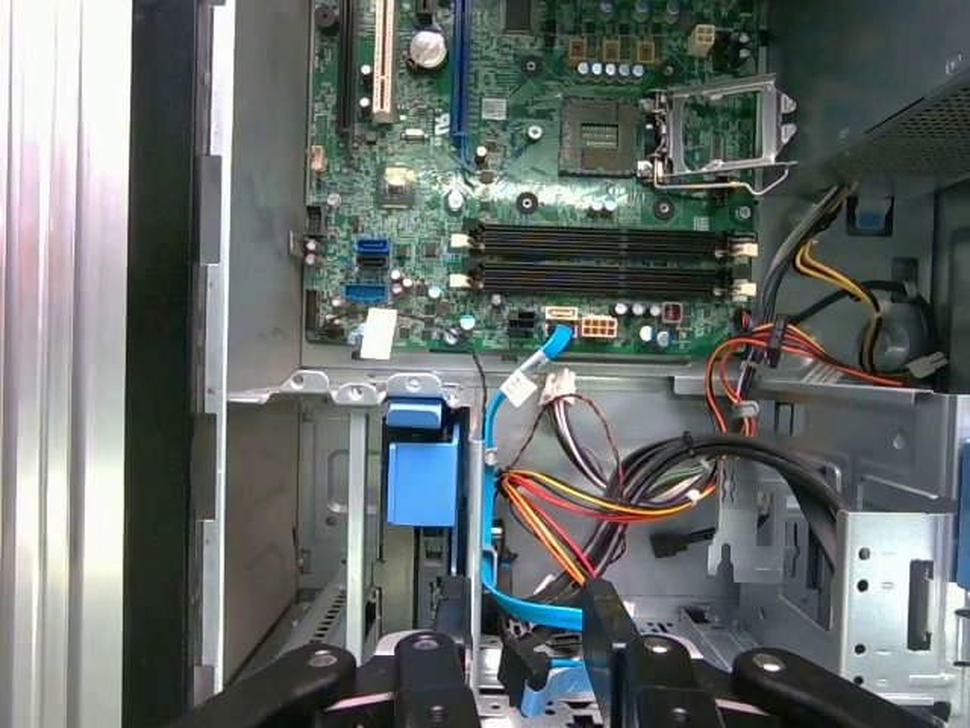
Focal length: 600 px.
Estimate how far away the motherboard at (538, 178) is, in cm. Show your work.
Physical span ≈ 22.5 cm
Endpoints: (308, 178), (726, 178)
Span in pixels = 726 − 308 = 418 px
Depth = focal length × physical span ÷ span in pixels = 600 × 22.5 ÷ 418 = 32.3 cm
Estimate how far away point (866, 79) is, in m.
0.245
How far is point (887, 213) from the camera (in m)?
0.335
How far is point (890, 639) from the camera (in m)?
0.184
